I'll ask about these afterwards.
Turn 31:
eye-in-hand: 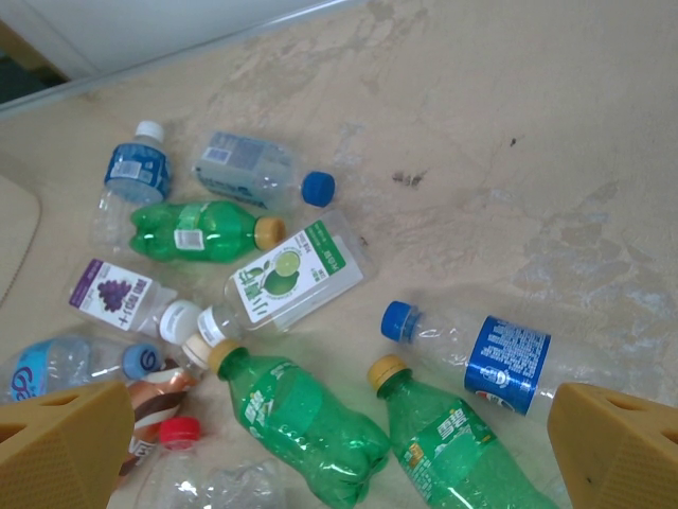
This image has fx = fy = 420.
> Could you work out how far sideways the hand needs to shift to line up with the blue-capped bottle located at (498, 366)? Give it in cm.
I'd say 10 centimetres to the right.
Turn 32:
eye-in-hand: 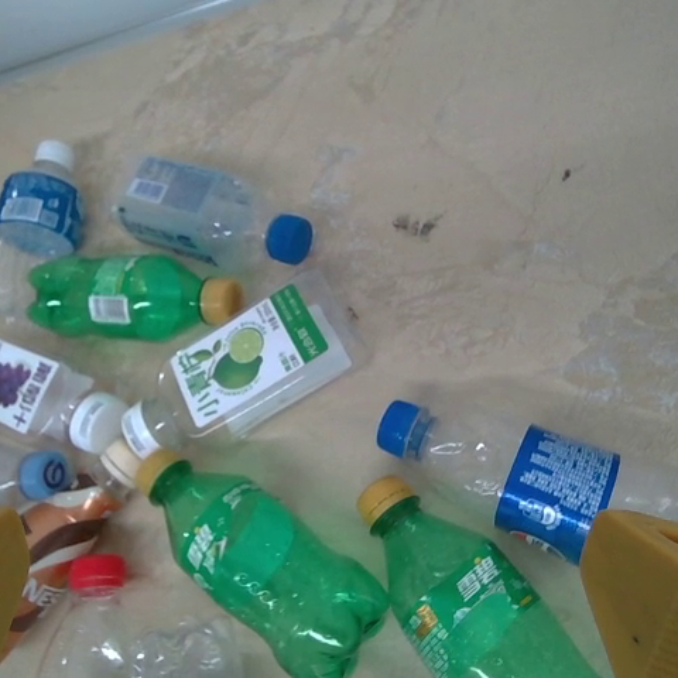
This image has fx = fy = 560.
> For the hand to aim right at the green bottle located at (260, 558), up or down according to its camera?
In the picture, down.
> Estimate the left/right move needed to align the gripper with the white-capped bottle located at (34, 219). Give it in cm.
Just about 21 centimetres to the left.
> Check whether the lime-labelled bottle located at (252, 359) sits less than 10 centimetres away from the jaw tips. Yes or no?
no
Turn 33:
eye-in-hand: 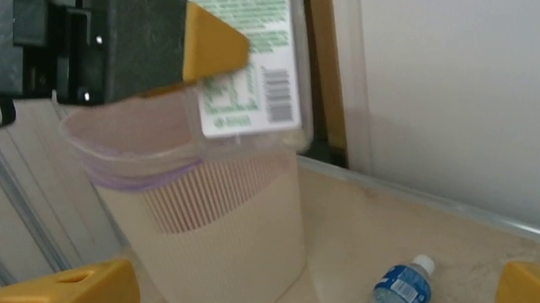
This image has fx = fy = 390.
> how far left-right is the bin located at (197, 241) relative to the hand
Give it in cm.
Around 13 centimetres to the left.
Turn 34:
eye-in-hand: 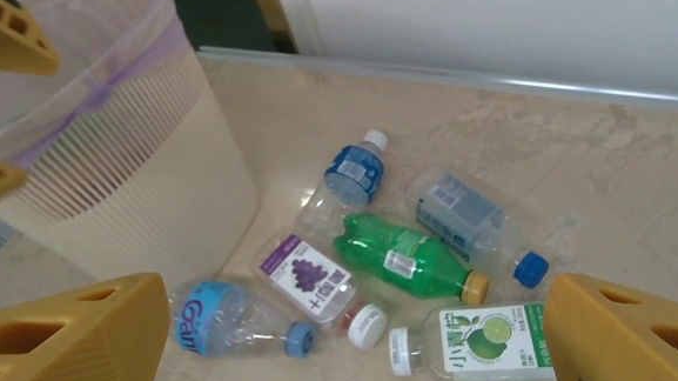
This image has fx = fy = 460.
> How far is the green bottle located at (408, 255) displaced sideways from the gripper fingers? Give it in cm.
Looks like 5 centimetres to the right.
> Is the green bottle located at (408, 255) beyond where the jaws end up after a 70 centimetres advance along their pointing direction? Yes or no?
no
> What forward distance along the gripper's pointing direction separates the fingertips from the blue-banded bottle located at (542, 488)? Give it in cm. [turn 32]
Roughly 12 centimetres ahead of the tips.
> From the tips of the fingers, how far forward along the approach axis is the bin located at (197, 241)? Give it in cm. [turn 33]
About 26 centimetres.
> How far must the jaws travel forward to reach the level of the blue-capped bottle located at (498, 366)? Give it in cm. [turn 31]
About 13 centimetres.
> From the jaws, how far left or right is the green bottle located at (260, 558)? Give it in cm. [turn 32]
Around 2 centimetres to the left.
